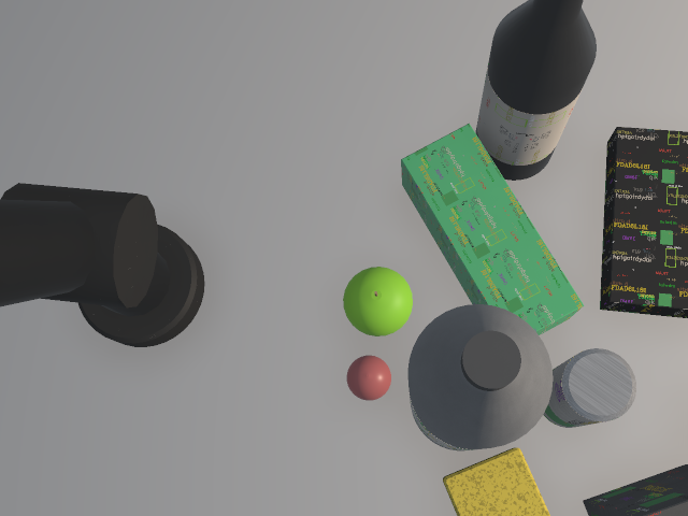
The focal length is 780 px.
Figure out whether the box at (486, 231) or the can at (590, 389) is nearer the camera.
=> the can
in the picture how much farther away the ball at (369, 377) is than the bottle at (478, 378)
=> 0.275 metres
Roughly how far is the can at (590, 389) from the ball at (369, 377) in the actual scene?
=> 0.192 metres
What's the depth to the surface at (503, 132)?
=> 0.657 metres
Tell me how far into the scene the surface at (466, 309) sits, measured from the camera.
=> 0.484 metres
